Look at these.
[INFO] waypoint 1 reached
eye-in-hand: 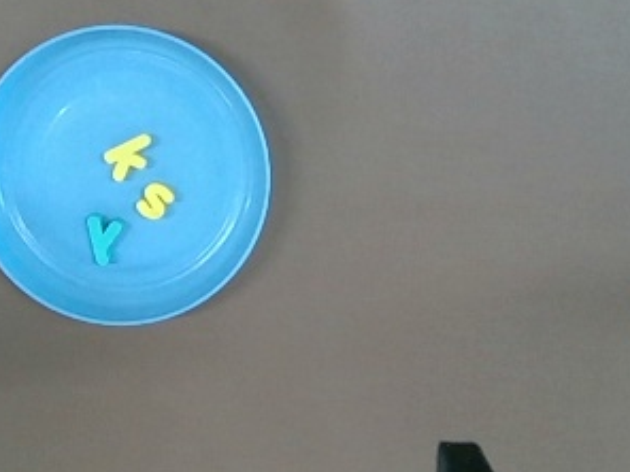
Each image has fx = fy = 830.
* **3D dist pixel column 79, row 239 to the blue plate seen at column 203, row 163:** 9.9cm
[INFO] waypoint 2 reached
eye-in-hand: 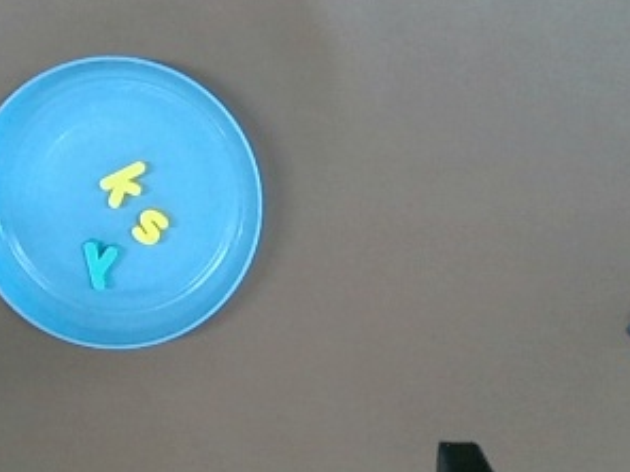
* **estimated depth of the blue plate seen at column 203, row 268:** 57.4cm
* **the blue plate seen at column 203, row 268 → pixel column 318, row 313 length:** 8.8cm
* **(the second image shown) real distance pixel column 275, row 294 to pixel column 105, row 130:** 16.5cm
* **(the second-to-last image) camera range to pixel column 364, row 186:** 56.7cm
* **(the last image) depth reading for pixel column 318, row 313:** 59.5cm
